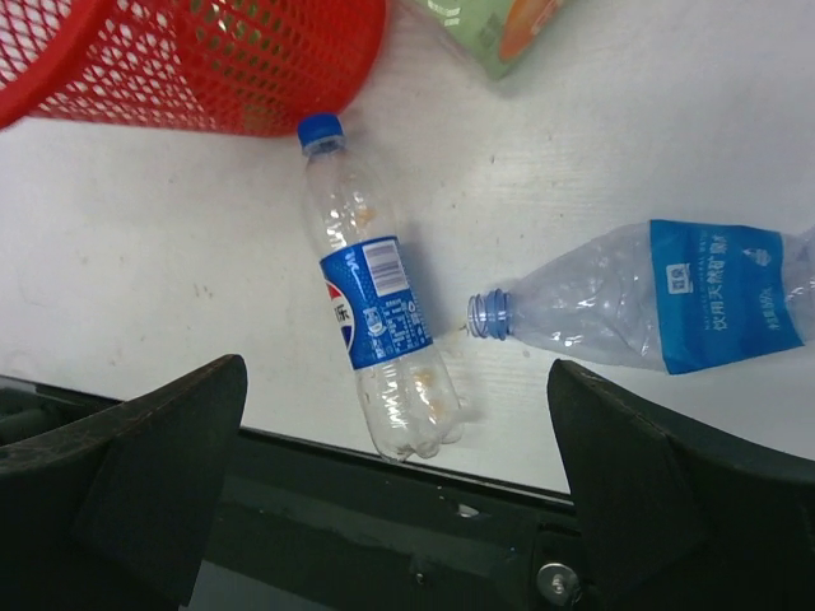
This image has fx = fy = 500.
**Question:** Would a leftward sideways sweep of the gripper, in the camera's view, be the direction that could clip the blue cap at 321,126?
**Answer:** Yes

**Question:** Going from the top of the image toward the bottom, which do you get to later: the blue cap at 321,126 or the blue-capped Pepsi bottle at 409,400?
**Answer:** The blue-capped Pepsi bottle

